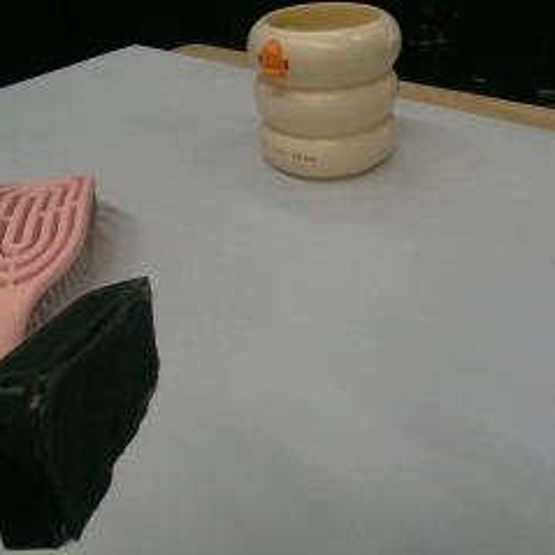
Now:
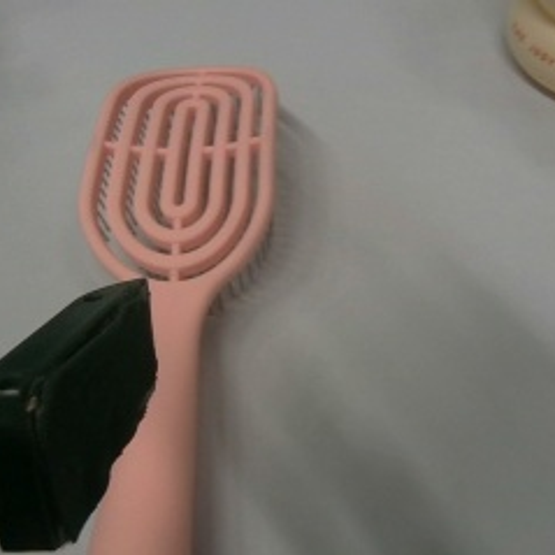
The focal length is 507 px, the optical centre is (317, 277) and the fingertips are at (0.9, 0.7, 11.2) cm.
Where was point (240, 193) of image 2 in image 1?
[61, 231]
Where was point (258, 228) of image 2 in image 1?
[73, 245]
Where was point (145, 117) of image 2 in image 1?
out of view
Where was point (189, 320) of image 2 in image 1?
[18, 310]
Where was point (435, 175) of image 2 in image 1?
[217, 225]
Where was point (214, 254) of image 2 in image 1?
[40, 266]
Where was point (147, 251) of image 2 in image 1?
out of view
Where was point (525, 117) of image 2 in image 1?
[278, 189]
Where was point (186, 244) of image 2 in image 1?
[20, 264]
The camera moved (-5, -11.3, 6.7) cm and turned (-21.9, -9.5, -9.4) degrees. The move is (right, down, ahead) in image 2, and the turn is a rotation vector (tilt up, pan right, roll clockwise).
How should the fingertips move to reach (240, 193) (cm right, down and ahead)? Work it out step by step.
Same point in image 1: (61, 231)
Lens distortion: small
With the camera's turn undone = (61, 231) rotated by (21.9, 9.5, 9.4) degrees = (162, -10)
Disparity in y = -10 − 193 = -203 px
Pixels from centre = -10 − 277 = -287 px
Depth = (focal length × move down − pixels from centre × move ahead) ÷ disparity = (507 × (-11.3) − (-287) × 6.7) ÷ (-203) = (-5729.1 − (-1922.9)) ÷ (-203) = -3806.2 ÷ (-203) = 18.7 cm
Right of the camera = (x − centre x) × depth ÷ focal length = (240 − 317) × 18.7 ÷ 507 = -2.8 cm
Down from the camera = (y − centre y) × depth ÷ focal length = (193 − 277) × 18.7 ÷ 507 = -3.1 cm
Offset = (right, down, depth) − fingertips = (-2.8, -3.1, 18.7) − (0.9, 0.7, 11.2) = (-3.7, -3.8, 7.5) cm
Between the fingers? no
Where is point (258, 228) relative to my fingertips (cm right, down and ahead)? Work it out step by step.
Same point in image 1: (73, 245)
Lens distortion: small
With the camera's turn undone = (73, 245) rotated by (21.9, 9.5, 9.4) degrees = (174, 8)
Disparity in y = 8 − 228 = -220 px
Pixels from centre = 8 − 277 = -269 px
Depth = (focal length × move down − pixels from centre × move ahead) ÷ disparity = (507 × (-11.3) − (-269) × 6.7) ÷ (-220) = (-5729.1 − (-1802.3)) ÷ (-220) = -3926.8 ÷ (-220) = 17.8 cm
Right of the camera = (x − centre x) × depth ÷ focal length = (258 − 317) × 17.8 ÷ 507 = -2.1 cm
Down from the camera = (y − centre y) × depth ÷ focal length = (228 − 277) × 17.8 ÷ 507 = -1.7 cm
Offset = (right, down, depth) − fingertips = (-2.1, -1.7, 17.8) − (0.9, 0.7, 11.2) = (-3.0, -2.4, 6.6) cm
Between the fingers? no
